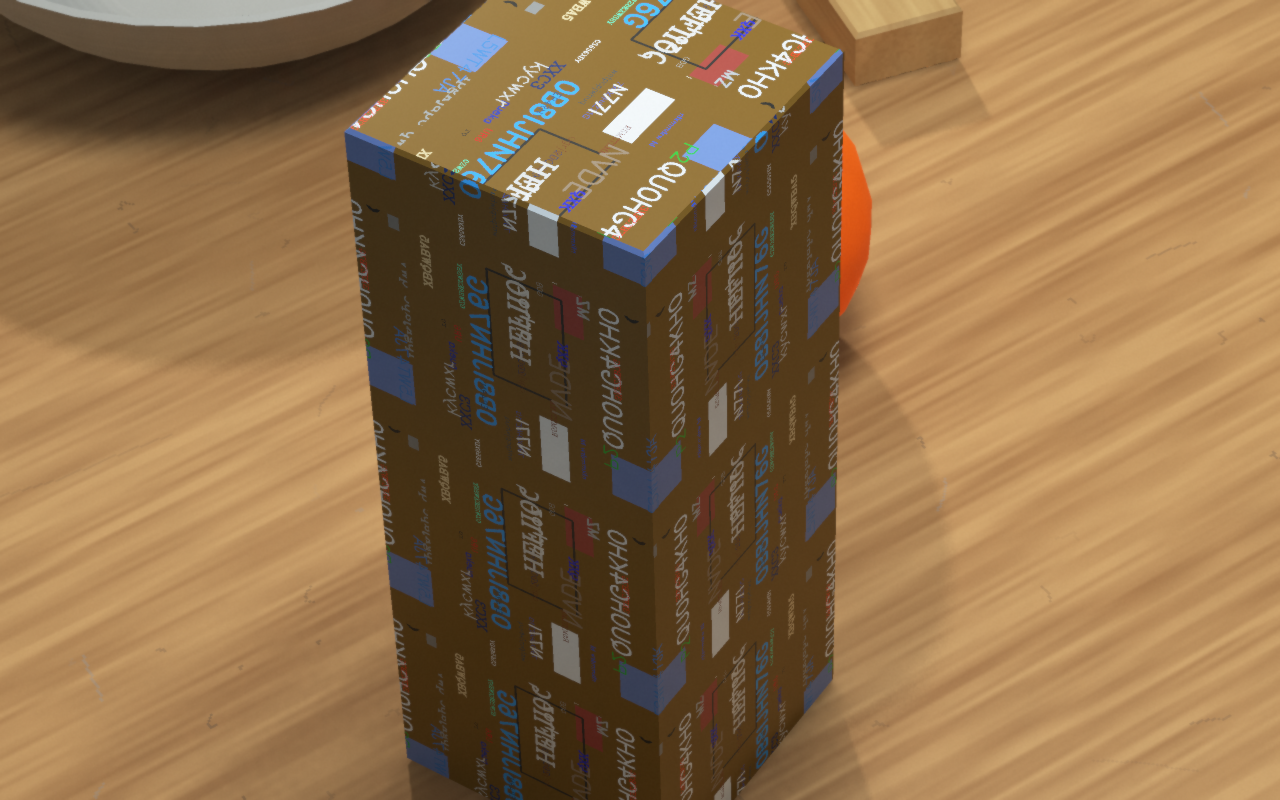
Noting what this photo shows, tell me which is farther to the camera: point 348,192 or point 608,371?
point 348,192

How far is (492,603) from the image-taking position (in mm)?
792

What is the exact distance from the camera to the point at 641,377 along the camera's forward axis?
28.23 inches

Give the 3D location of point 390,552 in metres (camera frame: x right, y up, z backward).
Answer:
(-0.052, -0.032, -0.802)

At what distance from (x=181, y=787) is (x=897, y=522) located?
0.18 metres

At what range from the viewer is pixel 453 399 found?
2.479ft

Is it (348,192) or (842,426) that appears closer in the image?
(842,426)

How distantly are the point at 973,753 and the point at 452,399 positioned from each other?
16.4 centimetres

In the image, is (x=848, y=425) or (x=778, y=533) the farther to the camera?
(x=848, y=425)

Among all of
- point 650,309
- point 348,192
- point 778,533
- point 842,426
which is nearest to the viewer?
point 650,309

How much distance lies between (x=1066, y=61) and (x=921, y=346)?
11.9 cm

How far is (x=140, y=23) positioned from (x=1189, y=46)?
281 mm

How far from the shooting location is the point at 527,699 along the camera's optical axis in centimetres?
80.7

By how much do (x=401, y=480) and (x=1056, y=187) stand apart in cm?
26.4

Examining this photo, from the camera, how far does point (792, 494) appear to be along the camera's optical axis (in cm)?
80.0

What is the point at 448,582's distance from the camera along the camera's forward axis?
797 millimetres

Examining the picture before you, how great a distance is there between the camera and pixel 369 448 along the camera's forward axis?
0.92 metres

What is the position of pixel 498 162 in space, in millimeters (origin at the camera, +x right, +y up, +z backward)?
(-27, 44, -714)

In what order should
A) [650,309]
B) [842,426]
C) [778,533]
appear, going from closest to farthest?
[650,309], [778,533], [842,426]

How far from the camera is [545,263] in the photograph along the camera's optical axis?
712 mm

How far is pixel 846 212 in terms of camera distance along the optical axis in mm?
900

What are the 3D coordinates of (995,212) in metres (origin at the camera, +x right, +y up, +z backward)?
(0.091, 0.048, -0.977)
